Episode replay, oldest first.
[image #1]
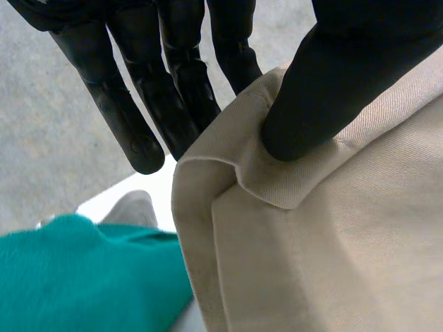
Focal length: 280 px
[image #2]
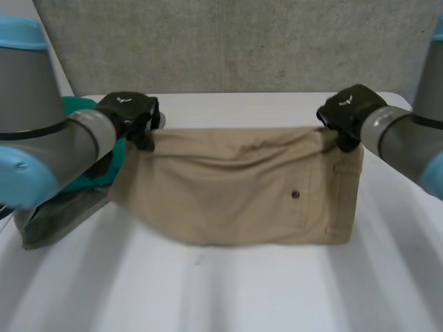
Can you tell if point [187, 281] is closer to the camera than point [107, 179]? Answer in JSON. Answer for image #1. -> {"estimate": true}
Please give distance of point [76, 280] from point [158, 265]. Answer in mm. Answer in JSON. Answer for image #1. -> {"estimate_mm": 79}
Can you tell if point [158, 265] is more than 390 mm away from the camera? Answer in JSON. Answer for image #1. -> {"estimate": false}
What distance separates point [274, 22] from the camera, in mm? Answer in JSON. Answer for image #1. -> {"estimate_mm": 711}
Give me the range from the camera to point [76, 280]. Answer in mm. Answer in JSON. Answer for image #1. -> {"estimate_mm": 244}
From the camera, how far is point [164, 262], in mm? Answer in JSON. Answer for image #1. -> {"estimate_mm": 299}
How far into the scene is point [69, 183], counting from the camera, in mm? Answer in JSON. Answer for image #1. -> {"estimate_mm": 609}
